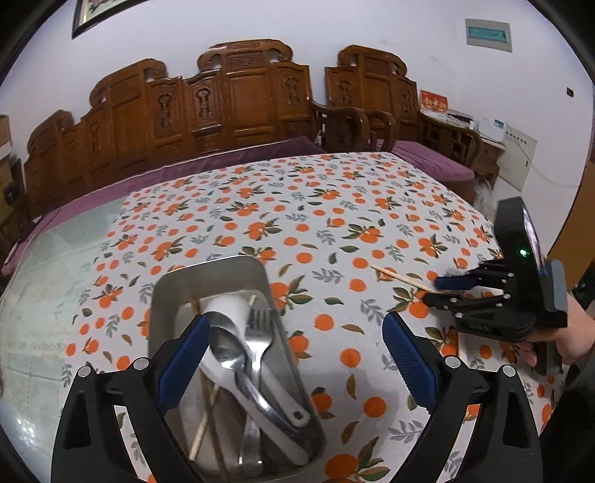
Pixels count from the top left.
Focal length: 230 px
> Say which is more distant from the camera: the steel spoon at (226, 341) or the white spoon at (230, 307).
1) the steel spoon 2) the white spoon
2) the white spoon
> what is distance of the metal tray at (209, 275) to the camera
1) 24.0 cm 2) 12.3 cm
1) 24.0 cm
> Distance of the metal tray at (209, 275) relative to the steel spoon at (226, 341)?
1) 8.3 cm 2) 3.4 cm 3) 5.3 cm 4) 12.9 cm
1) 8.3 cm
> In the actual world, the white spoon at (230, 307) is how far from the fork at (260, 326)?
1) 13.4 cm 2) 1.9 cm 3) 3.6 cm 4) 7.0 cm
3) 3.6 cm
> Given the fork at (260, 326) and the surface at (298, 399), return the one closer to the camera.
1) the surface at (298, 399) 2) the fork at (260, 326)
1) the surface at (298, 399)
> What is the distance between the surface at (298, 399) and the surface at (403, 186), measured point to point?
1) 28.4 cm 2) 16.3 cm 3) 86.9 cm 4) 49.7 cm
4) 49.7 cm
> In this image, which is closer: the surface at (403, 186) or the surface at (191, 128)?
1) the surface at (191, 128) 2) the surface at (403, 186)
2) the surface at (403, 186)
